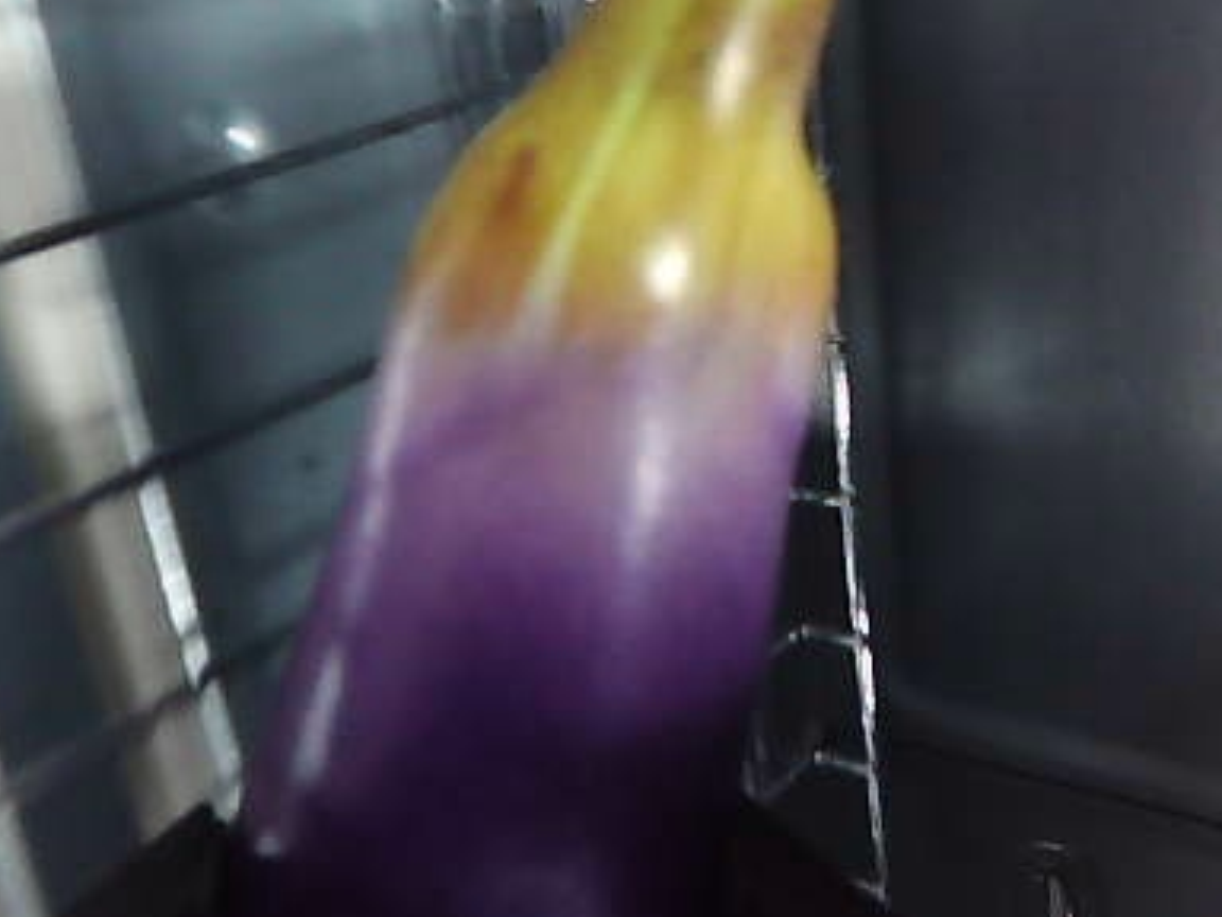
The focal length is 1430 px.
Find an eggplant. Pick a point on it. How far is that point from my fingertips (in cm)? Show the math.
Where the fingertips would meet: at (469, 846), depth ~ 12.3 cm
Eggplant: at (561, 670), depth ~ 10.0 cm
Forward = object depth - fingertip depth = 10.0 - 12.3 = -2.3 cm
Right of the fingertips ~ 0.6 cm
Down from the fingertips ~ -1.8 cm
Straight-line distance = sqrt(forward**2 + right**2 + down**2) = sqrt((-2.3)**2 + 0.6**2 + (-1.8)**2) = 3.0 cm
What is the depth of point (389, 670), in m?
0.101
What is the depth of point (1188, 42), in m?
0.226
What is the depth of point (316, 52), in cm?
21.3
